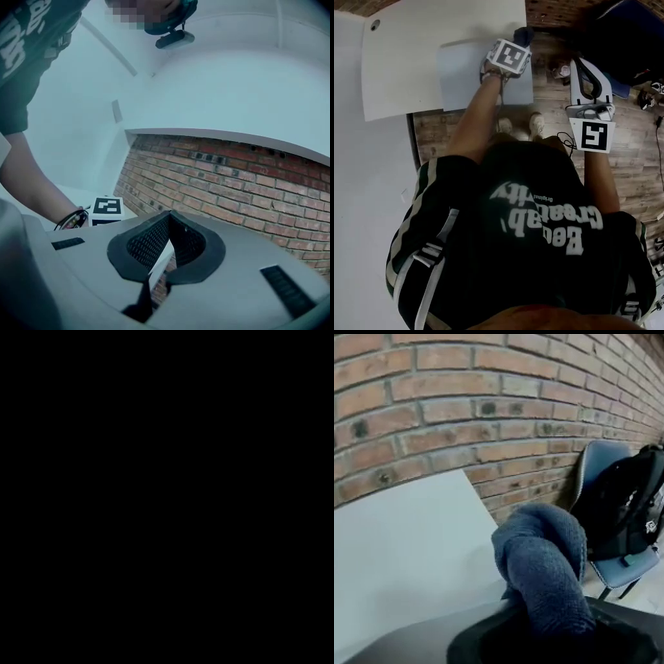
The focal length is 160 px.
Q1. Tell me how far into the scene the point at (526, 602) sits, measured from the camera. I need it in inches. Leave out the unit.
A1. 2.8

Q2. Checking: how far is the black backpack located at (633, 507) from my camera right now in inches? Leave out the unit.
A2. 14.6

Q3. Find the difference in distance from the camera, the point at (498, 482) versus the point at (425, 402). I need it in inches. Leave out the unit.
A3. 7.4

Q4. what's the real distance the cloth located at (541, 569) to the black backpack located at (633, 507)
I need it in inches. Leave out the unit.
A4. 19.3

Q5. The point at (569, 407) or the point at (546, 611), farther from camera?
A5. point at (569, 407)

